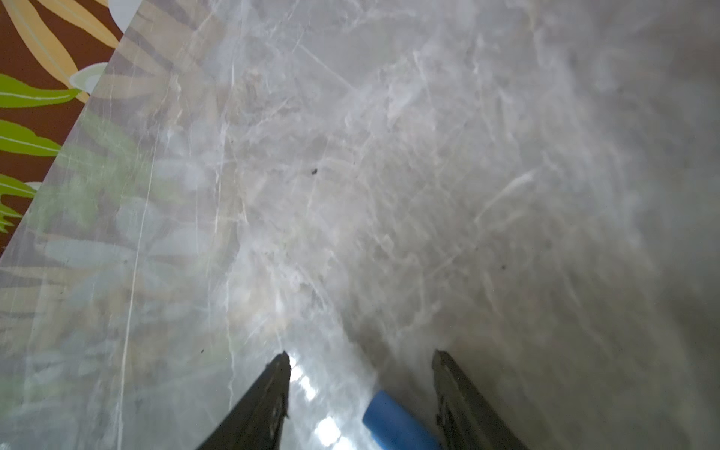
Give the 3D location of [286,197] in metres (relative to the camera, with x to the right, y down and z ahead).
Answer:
(-0.042, -0.015, 0.149)

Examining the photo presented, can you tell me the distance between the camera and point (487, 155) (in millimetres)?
106

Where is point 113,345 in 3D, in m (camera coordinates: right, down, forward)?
(-0.190, 0.088, 0.196)

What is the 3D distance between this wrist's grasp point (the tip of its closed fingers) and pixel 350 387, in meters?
0.024

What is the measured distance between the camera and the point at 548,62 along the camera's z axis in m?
0.103

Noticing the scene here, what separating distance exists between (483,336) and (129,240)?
271 millimetres

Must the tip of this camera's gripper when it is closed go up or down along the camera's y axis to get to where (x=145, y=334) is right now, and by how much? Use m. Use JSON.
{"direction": "down", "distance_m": 0.023}

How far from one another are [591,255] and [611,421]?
4.7 cm

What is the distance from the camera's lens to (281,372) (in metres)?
0.086

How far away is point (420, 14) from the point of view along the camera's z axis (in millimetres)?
134

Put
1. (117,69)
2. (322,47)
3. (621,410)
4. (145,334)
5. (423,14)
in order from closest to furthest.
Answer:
(621,410) < (423,14) < (322,47) < (145,334) < (117,69)

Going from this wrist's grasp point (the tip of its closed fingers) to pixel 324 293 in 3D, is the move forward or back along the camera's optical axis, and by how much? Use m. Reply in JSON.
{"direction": "forward", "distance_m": 0.031}

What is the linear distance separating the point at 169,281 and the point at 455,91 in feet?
0.702

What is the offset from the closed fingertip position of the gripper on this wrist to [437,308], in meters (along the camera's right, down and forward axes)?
(0.032, -0.019, 0.008)

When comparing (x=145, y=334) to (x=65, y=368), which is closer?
(x=145, y=334)

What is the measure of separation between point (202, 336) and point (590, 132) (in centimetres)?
21.6

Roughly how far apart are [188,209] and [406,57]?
0.578ft

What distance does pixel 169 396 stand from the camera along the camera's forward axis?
15.9 centimetres

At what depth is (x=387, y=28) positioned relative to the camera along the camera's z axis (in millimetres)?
141

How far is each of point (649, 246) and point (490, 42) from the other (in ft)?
0.316

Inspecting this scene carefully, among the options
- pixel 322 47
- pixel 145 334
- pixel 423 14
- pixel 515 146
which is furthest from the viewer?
pixel 145 334

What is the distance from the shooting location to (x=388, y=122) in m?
0.130

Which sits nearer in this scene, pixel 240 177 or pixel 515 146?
pixel 515 146

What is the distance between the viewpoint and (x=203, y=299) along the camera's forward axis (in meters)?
0.162

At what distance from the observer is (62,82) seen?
0.351m

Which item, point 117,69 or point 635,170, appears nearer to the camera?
point 635,170

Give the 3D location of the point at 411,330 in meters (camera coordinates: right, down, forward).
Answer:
(0.022, 0.041, 0.105)
